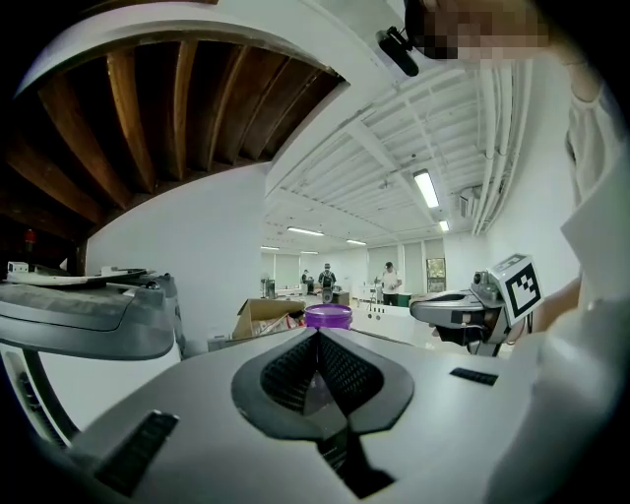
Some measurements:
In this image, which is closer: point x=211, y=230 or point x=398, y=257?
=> Point x=211, y=230.
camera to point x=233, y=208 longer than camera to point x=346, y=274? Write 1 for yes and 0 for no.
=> 0
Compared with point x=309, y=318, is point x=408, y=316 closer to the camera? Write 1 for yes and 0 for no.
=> 0
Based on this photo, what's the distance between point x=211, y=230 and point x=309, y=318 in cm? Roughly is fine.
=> 134cm.
